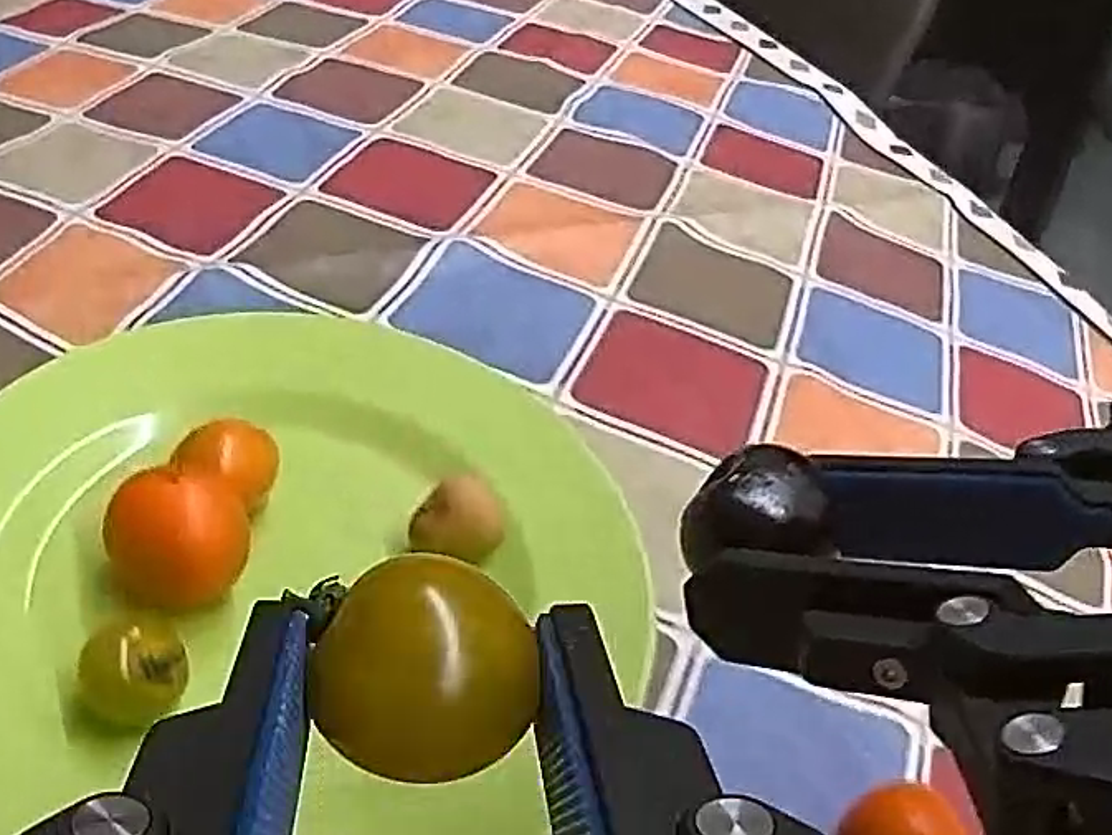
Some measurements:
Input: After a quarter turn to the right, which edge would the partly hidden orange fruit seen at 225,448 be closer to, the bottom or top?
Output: top
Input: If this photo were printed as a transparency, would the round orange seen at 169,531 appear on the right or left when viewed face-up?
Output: left
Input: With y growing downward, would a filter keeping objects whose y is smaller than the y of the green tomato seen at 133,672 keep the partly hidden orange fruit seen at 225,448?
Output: yes
